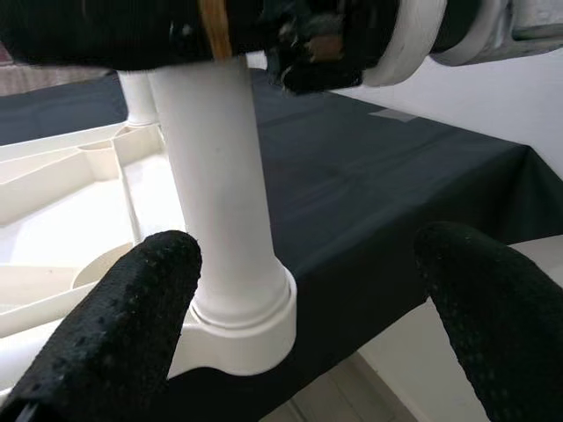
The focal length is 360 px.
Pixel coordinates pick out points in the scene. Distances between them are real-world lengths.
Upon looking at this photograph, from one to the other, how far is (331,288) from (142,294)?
0.661ft

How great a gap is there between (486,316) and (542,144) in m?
0.392

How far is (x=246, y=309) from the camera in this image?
0.188 metres

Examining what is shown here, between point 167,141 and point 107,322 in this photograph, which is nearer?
point 107,322

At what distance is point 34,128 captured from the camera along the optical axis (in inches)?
19.81

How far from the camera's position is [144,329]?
6.7cm

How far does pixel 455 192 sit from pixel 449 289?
10.42 inches

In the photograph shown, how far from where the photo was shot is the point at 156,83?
0.429 ft

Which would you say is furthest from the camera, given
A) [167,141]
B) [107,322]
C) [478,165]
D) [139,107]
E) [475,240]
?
[139,107]

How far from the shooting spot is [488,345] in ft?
0.225

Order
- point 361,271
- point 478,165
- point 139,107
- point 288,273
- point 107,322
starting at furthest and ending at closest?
point 139,107, point 478,165, point 361,271, point 288,273, point 107,322

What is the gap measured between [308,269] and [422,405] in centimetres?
62.5

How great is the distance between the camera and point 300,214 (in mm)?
296

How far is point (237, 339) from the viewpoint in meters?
0.188

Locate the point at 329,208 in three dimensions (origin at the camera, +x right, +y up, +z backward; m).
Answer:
(0.037, 0.001, -0.299)

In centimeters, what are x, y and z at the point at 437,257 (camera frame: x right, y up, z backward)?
(3.8, -1.2, -9.0)

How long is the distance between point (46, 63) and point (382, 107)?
0.485 m

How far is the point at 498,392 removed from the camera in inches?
2.61

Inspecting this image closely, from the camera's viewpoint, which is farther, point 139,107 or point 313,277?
point 139,107

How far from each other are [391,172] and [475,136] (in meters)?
0.138

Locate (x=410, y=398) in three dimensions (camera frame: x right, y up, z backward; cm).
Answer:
(25.5, -38.3, -72.5)

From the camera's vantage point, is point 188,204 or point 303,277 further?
point 303,277

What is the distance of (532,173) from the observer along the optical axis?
1.223 feet
